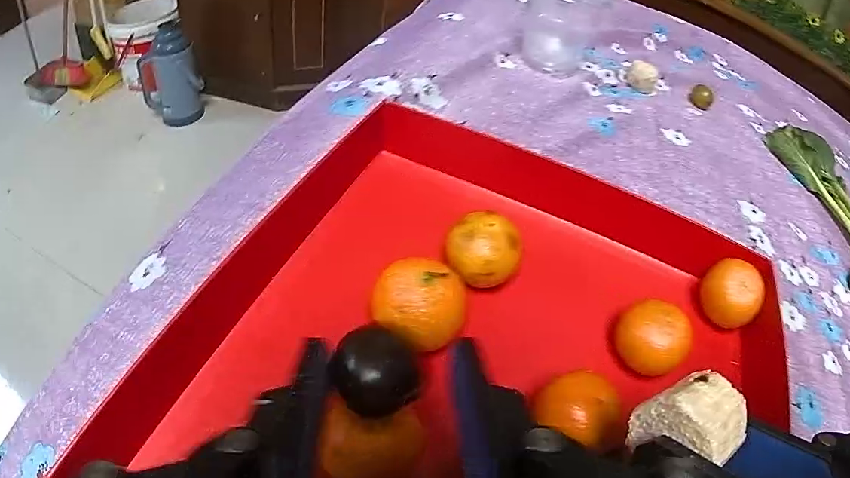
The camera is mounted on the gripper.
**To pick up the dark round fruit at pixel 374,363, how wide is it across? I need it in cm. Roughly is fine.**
2 cm

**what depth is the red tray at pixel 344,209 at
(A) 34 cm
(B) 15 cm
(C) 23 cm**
(C) 23 cm

